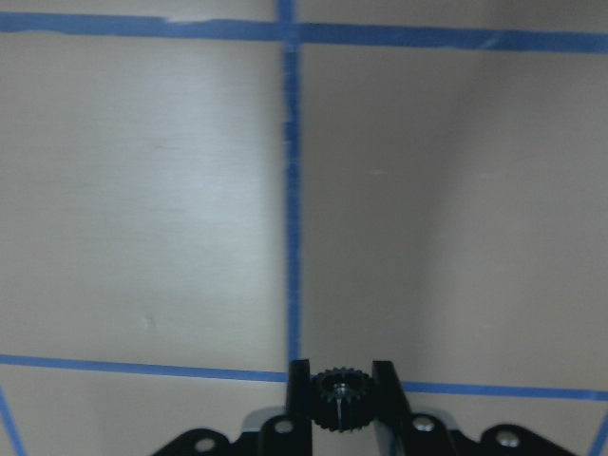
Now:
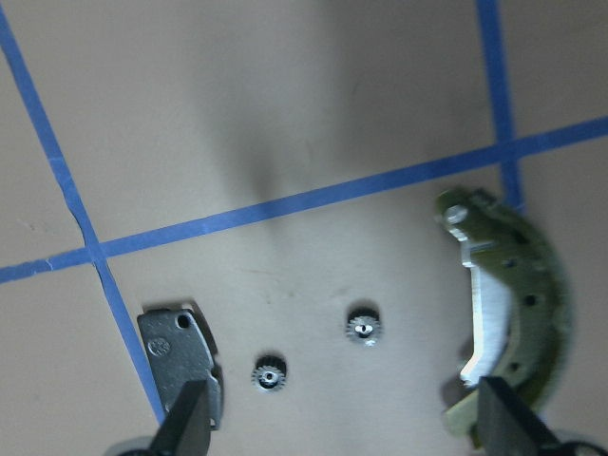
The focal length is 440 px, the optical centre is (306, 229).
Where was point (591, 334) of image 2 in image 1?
[80, 224]
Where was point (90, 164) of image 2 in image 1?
out of view
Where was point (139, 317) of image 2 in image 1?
out of view
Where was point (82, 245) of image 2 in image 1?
out of view
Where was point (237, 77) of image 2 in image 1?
out of view
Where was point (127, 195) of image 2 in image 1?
out of view
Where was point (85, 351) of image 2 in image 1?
out of view
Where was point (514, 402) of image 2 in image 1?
on the gripper
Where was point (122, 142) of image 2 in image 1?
out of view
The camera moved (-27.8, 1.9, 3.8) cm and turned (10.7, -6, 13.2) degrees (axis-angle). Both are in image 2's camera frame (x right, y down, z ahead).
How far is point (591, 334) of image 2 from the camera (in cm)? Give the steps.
Same point in image 1: (80, 224)
Lens distortion: small
With the camera's turn undone = (80, 224) rotated by (-10.7, 6, -13.2) degrees = (144, 351)
Parallax in x = 144 - 591 = -447 px
Pixels from centre = 144 - 306 = -162 px
Depth = (focal length * move right - pixels from centre * move ahead) / parallax = (440 * (-27.8) - (-162) * 3.8) / (-447) = (-12232 - (-615.6)) / (-447) = -11616.4 / (-447) = 26.0 cm
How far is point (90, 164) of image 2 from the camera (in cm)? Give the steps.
Same point in image 1: out of view, so can't triangulate
Depth by eye: about 24.8 cm
